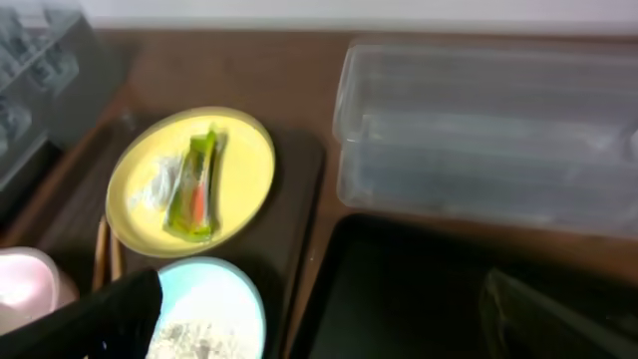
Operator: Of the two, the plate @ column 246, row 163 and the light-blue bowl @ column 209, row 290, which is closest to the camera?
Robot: the light-blue bowl
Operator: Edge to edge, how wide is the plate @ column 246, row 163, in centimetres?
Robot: 19.3 centimetres
